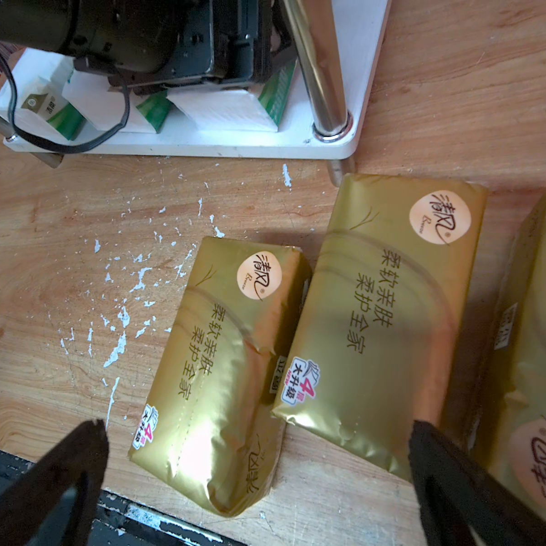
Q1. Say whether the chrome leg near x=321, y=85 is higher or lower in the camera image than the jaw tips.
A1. higher

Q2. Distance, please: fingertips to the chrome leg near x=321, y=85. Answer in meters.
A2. 0.19 meters

